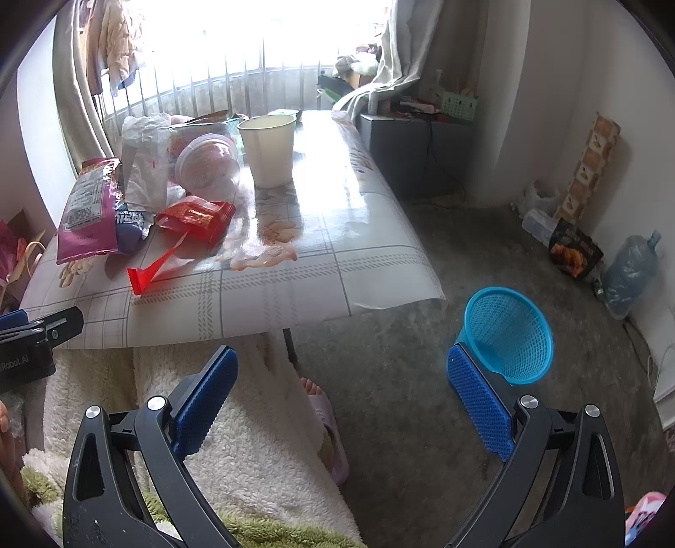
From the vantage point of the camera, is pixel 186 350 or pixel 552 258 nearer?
pixel 186 350

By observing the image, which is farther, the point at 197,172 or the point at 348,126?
the point at 348,126

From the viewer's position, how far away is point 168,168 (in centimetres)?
25.5

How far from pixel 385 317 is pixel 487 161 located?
972 mm

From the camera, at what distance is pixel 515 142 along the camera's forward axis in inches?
37.60

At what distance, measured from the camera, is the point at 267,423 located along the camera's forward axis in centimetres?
17.5

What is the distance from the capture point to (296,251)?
227 mm

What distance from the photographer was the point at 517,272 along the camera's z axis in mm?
903

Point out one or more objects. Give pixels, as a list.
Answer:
- blue mesh basket (513, 337)

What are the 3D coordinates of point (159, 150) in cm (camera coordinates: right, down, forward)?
(-23.6, -16.2, 23.8)

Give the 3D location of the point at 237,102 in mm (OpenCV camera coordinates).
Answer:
(-866, -1407, 1613)

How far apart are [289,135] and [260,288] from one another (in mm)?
184

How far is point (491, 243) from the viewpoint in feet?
3.323

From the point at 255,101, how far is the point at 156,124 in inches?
75.21

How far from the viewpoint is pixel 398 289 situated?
207mm

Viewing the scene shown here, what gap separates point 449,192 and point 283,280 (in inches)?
49.73

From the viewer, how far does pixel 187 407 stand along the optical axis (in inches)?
2.54

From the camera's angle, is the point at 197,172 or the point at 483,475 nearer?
the point at 197,172
